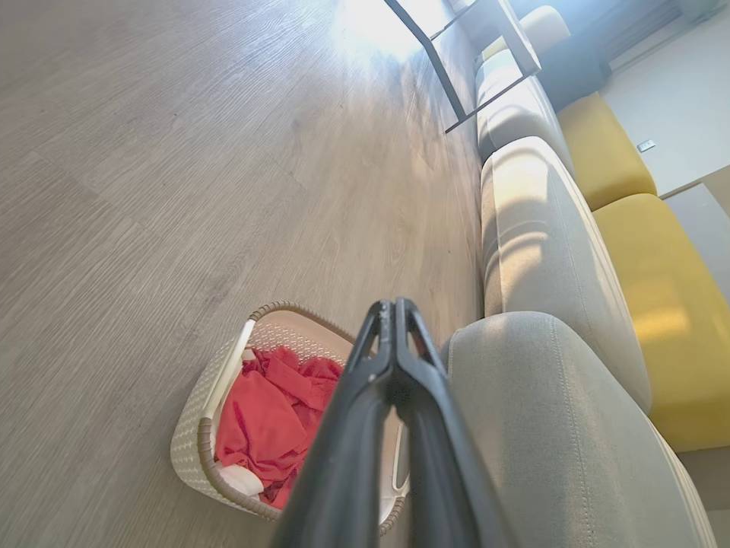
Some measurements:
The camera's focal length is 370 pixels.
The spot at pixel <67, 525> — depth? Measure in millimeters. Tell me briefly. The spot at pixel <67, 525> sits 377 millimeters from the camera.
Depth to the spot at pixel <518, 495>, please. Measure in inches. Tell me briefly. Seen from the camera, the spot at pixel <518, 495> lies at a depth of 20.2 inches.
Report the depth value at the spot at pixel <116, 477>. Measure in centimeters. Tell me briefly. Relative to the camera, the spot at pixel <116, 477> sits at a depth of 42.0 centimeters.
